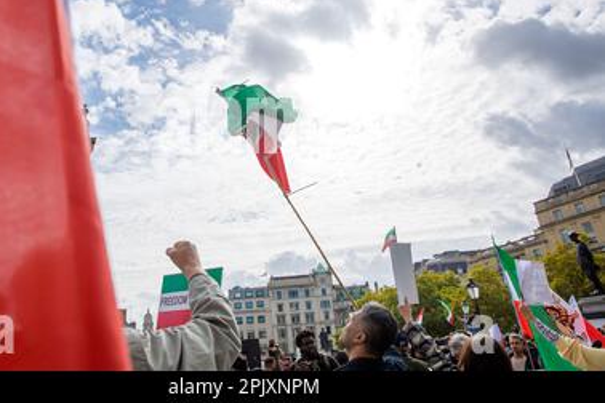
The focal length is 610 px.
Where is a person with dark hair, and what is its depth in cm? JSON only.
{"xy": [368, 338], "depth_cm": 289.7}
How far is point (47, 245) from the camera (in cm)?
161.0
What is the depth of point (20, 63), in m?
1.694
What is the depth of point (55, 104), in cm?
166.7
